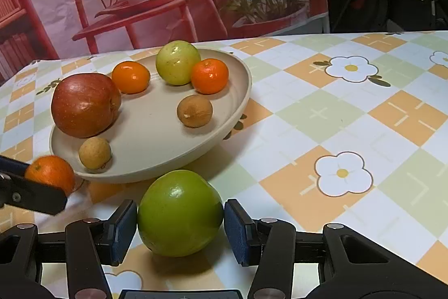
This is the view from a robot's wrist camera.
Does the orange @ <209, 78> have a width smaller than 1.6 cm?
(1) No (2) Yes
1
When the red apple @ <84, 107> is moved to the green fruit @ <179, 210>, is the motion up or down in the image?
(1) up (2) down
2
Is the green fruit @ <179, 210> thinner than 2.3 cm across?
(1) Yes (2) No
2
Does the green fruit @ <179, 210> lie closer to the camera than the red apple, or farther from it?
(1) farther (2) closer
2
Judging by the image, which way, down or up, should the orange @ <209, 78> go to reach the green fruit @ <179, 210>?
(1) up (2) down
2
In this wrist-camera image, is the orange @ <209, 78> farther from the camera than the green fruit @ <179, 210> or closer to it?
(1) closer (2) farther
2
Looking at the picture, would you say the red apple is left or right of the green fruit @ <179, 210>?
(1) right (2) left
2
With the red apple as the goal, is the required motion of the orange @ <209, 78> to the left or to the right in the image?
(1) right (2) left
2
